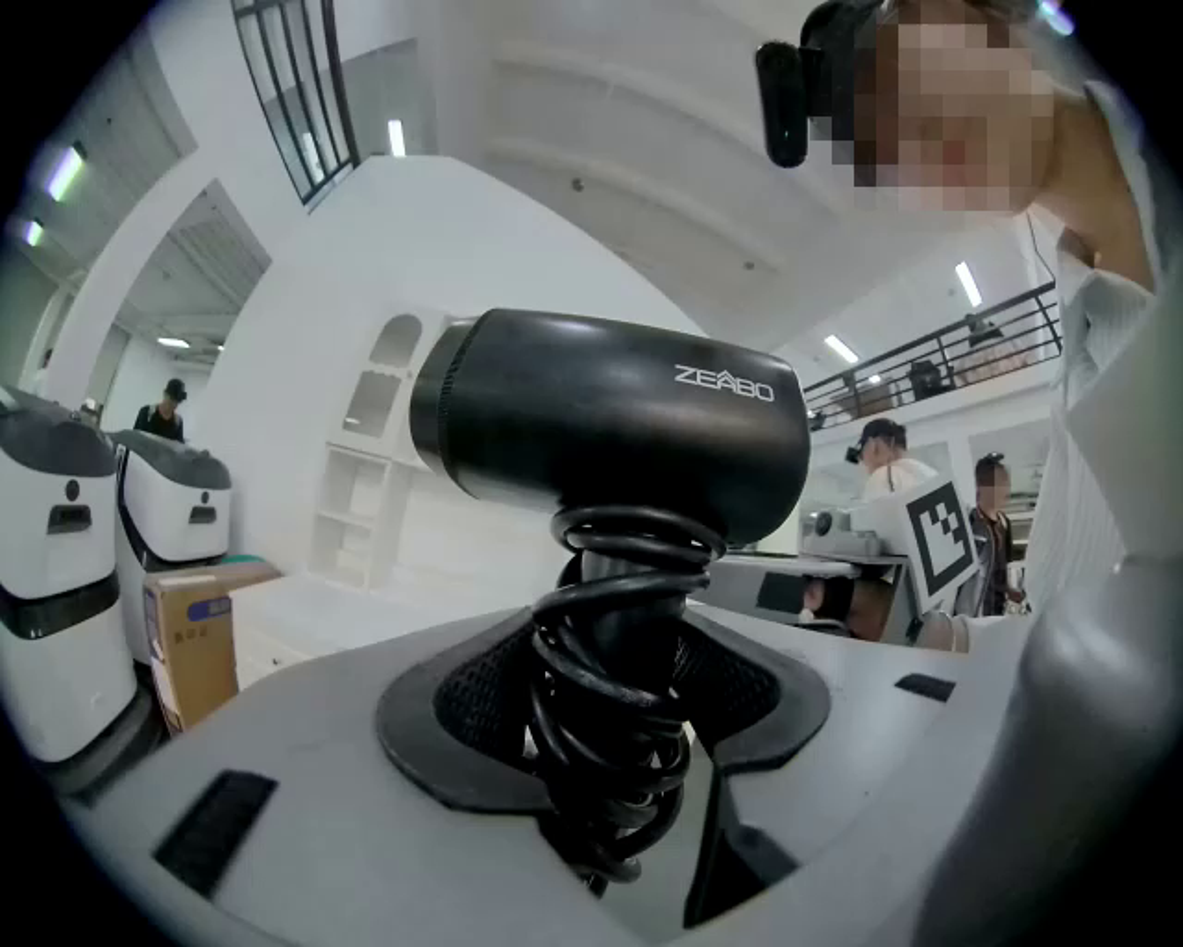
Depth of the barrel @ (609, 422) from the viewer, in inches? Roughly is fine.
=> 3 inches
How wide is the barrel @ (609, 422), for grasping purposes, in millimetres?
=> 65 millimetres
